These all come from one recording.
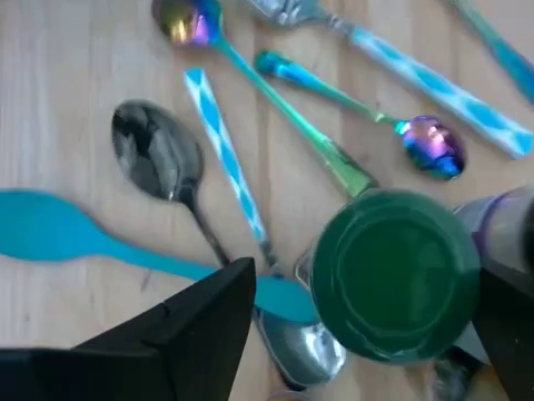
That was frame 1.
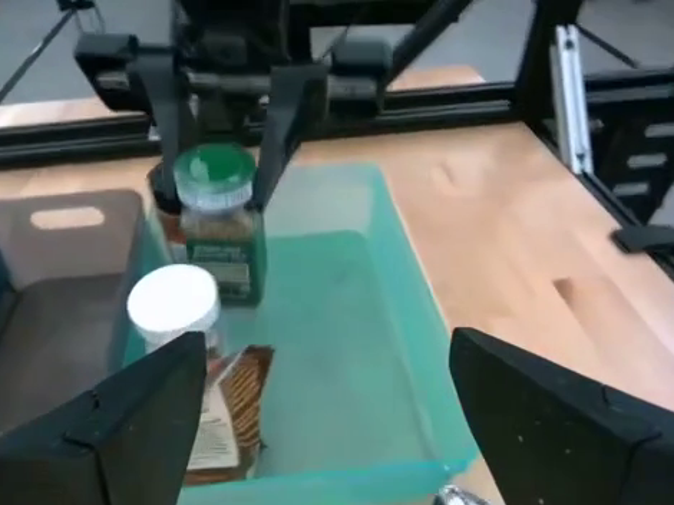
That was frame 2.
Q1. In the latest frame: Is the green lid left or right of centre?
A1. Left.

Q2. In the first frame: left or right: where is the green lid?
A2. Right.

